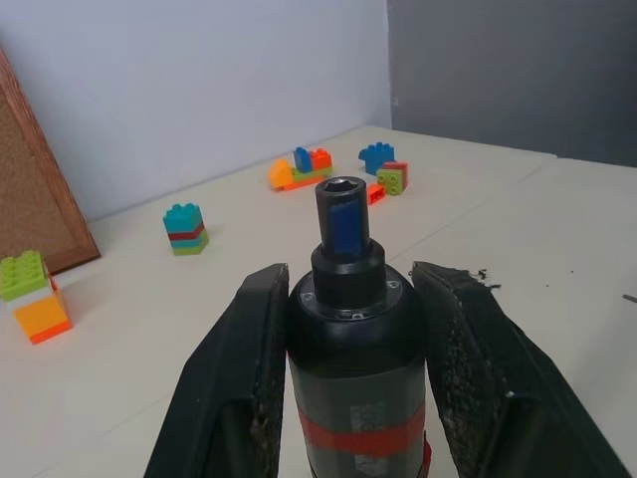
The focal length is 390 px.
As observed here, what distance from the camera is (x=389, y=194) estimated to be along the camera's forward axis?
50.1 centimetres

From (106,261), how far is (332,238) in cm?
44.4

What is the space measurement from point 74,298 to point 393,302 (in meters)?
0.40

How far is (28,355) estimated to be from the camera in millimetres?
315

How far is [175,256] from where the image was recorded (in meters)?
0.44

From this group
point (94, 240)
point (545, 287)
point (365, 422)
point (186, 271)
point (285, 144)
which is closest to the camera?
point (365, 422)

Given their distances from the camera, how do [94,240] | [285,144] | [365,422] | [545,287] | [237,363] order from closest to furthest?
1. [237,363]
2. [365,422]
3. [545,287]
4. [94,240]
5. [285,144]

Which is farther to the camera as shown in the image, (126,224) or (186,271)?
(126,224)

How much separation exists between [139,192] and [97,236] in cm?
11.1

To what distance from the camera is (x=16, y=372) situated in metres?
0.30

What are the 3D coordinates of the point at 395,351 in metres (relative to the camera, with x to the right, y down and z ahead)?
(0.016, 0.022, 0.080)

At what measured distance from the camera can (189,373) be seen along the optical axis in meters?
0.06

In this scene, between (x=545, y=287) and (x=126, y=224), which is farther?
(x=126, y=224)

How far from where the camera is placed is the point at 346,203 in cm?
7.7

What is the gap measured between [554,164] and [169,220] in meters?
0.49

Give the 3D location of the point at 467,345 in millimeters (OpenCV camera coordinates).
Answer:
(25, 17, 66)

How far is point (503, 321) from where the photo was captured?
0.218ft

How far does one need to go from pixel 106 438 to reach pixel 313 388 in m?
0.22

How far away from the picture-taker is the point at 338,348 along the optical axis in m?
0.08

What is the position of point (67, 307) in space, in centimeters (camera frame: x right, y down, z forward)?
(-24.0, 6.2, 37.2)

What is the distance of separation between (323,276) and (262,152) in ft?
2.15

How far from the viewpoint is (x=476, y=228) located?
39.6 cm

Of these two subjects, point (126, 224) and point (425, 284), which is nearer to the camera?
point (425, 284)
